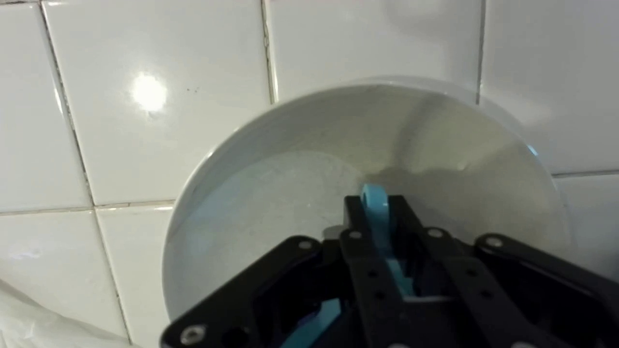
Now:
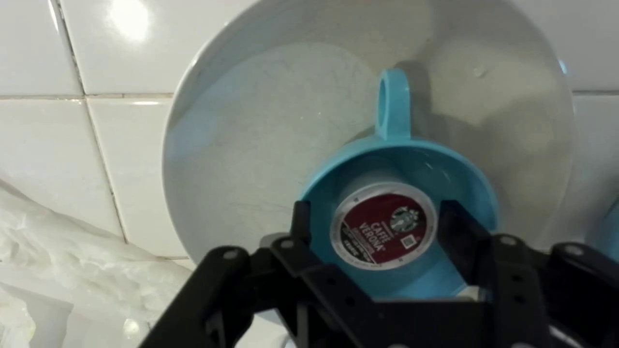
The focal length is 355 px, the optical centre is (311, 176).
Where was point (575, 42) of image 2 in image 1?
[550, 130]
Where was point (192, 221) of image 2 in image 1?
hidden
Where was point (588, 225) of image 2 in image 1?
hidden
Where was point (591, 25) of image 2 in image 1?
[562, 115]
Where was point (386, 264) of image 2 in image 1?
out of view
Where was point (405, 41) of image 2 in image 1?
[387, 143]
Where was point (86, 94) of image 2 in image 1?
[95, 205]
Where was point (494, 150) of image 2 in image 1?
hidden
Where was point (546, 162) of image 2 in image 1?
[541, 246]
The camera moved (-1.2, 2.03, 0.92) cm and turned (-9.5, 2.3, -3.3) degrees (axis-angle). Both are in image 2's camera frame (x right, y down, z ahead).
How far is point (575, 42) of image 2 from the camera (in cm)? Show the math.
Match in image 1: (550, 130)
Lens distortion: small
Without the rotation = (550, 130) rotated by (9.5, -2.3, 3.3) degrees = (541, 84)
Disparity in y = 84 - 42 = 42 px
Pixels from centre = 84 - 176 = -92 px
Depth = (focal length * move down - pixels from centre * move ahead) / disparity = (355 * 2.03 - (-92) * 0.92) / 42 = (720.65 - (-84.64)) / 42 = 805.29 / 42 = 19.2 cm
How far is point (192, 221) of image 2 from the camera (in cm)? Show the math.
Match in image 1: hidden, so can't triangulate
Depth by eye: about 20.3 cm
